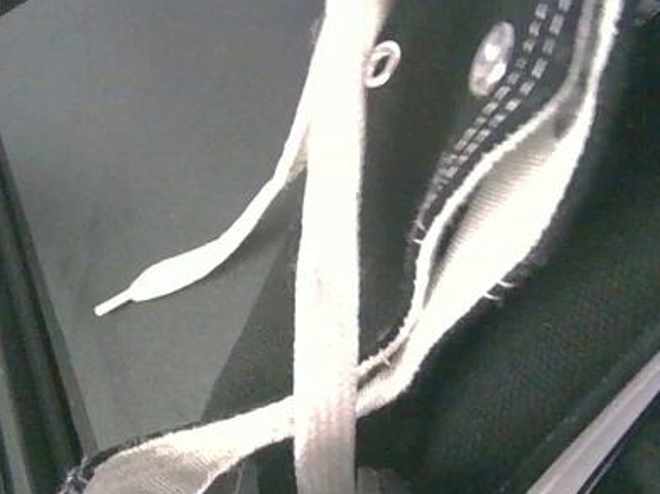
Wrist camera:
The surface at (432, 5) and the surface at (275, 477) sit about 8.1cm from each other.
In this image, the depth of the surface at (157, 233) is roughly 20.9cm.
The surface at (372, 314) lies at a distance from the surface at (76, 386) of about 15.4cm.
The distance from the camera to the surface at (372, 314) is 10.4cm.
